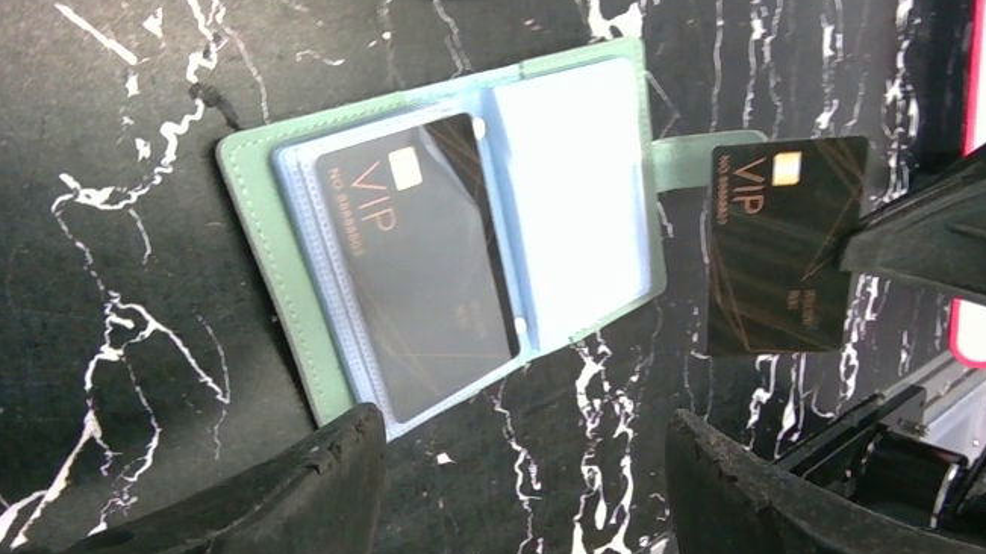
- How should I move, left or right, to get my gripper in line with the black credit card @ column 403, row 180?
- left
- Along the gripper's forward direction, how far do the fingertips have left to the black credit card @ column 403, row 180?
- 74 mm
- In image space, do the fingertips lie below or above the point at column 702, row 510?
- above
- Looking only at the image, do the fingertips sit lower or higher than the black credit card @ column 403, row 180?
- lower
